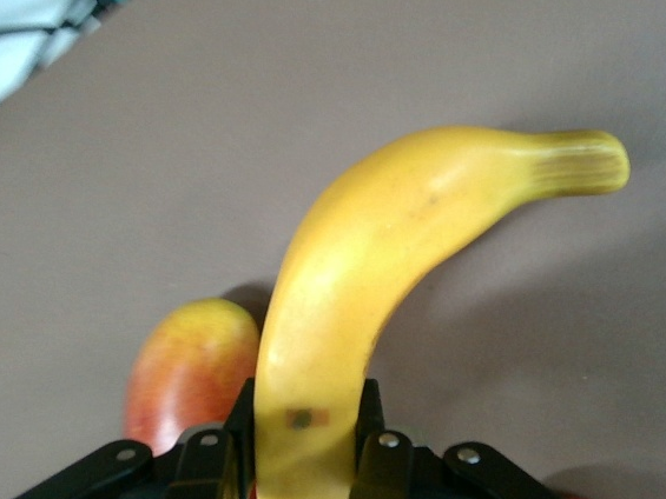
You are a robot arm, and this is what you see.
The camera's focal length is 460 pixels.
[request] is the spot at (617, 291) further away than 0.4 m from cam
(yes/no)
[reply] No
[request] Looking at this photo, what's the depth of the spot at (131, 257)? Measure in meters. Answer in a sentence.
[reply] The spot at (131, 257) has a depth from the camera of 0.244 m.
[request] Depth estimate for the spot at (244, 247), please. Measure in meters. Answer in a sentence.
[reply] In camera coordinates, the spot at (244, 247) has a depth of 0.222 m.
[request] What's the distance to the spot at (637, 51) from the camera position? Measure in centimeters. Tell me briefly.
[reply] The spot at (637, 51) is at a depth of 16.9 cm.
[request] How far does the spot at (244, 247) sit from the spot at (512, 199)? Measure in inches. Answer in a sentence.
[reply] The segment joining the spot at (512, 199) and the spot at (244, 247) has a length of 5.4 in.
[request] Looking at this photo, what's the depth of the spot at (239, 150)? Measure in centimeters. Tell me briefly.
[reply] The spot at (239, 150) sits 22.2 cm from the camera.
